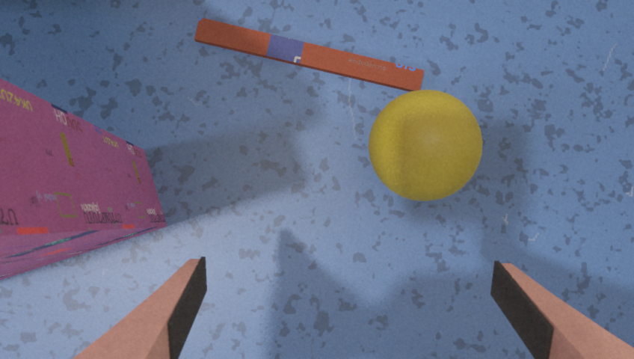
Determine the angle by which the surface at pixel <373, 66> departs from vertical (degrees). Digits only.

90

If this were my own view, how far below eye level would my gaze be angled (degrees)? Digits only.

84

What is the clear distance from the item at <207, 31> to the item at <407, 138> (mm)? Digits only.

10

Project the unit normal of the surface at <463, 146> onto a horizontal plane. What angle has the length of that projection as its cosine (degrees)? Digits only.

66

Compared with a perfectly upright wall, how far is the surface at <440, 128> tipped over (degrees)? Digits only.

81

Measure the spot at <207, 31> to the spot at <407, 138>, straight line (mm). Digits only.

91

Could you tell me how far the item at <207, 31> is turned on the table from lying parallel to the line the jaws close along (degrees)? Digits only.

12

